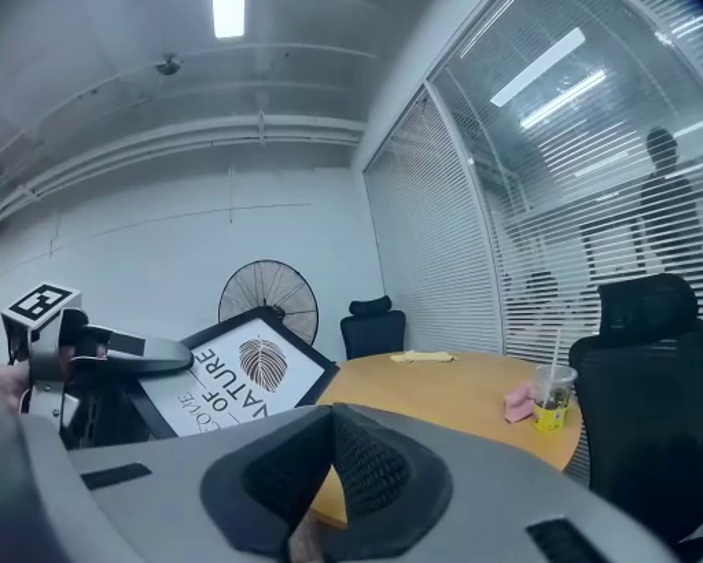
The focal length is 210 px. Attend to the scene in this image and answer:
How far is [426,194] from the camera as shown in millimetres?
1295

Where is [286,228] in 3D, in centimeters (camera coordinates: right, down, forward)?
(-63.7, -52.9, 197.0)

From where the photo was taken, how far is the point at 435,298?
1.30 m

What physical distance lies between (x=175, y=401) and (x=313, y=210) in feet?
7.02

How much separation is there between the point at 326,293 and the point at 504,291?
144.4 cm

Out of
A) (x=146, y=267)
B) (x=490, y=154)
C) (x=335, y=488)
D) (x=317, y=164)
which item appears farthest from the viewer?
(x=317, y=164)

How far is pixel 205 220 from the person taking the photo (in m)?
1.75

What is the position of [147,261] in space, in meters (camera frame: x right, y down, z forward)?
(-1.979, -0.239, 1.504)

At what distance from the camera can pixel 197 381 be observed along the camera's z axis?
0.15 metres

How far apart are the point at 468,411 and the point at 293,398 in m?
0.48

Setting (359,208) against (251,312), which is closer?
(251,312)

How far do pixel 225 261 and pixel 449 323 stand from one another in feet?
6.27

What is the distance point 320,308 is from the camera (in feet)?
6.25

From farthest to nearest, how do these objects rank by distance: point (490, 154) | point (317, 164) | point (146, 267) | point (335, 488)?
point (317, 164) > point (146, 267) > point (490, 154) > point (335, 488)

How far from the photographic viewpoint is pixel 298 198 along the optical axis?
2.07 metres

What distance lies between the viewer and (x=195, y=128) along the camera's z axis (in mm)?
1313

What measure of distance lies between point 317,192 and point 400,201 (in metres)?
0.98

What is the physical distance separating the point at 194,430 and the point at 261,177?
7.879 ft

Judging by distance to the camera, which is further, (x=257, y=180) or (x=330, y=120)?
(x=257, y=180)

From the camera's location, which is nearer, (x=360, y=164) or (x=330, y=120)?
(x=330, y=120)

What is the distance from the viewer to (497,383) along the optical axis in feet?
1.79

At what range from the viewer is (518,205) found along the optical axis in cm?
77.1

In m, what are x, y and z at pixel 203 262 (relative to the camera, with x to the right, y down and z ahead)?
(-1.380, -0.196, 1.686)
